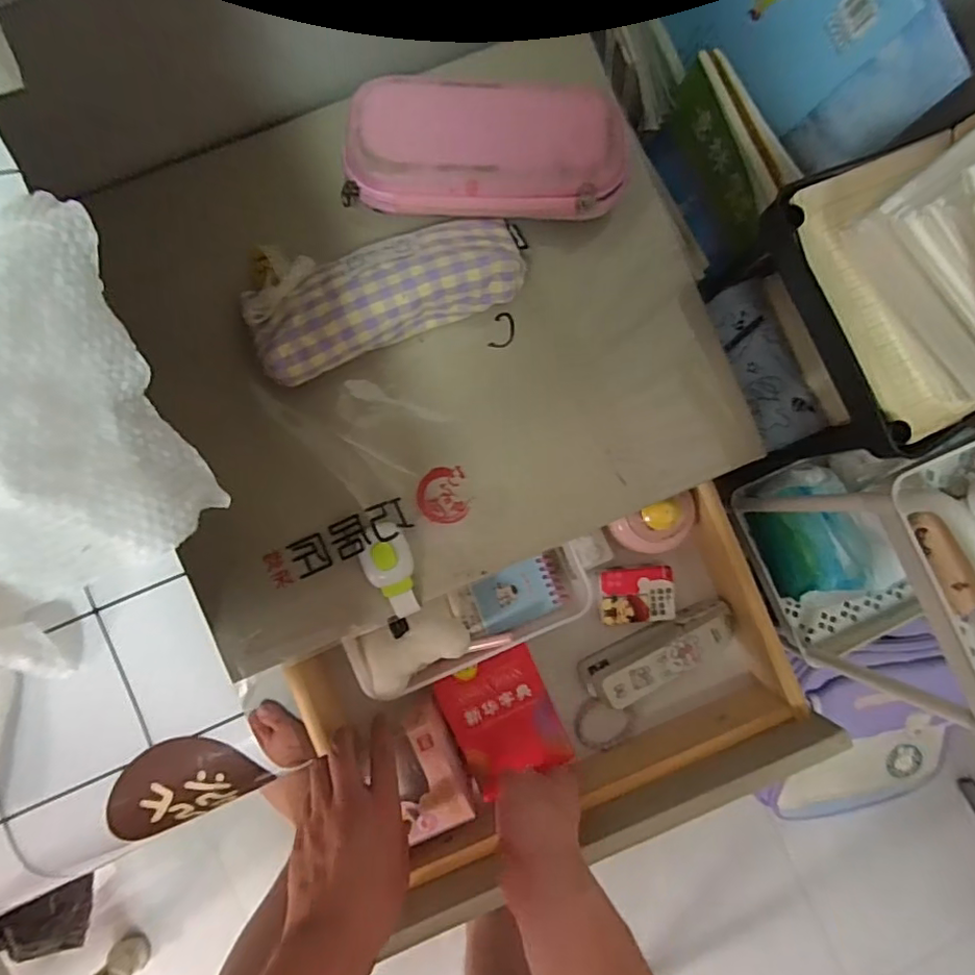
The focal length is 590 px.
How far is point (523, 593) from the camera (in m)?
0.55
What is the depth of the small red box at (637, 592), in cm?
58.3
